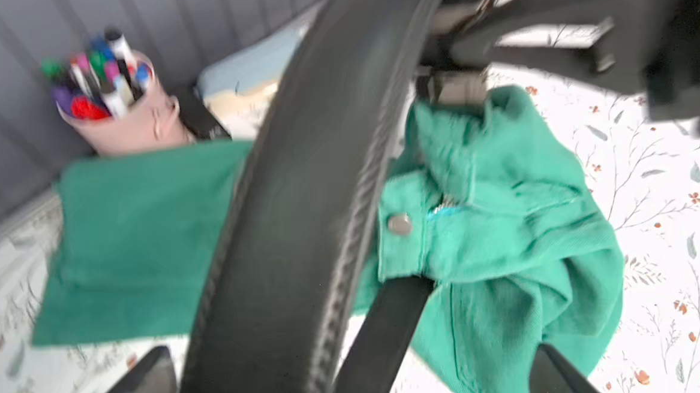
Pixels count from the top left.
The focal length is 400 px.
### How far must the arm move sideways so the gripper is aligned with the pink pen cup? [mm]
205 left

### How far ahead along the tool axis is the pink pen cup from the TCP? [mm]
316

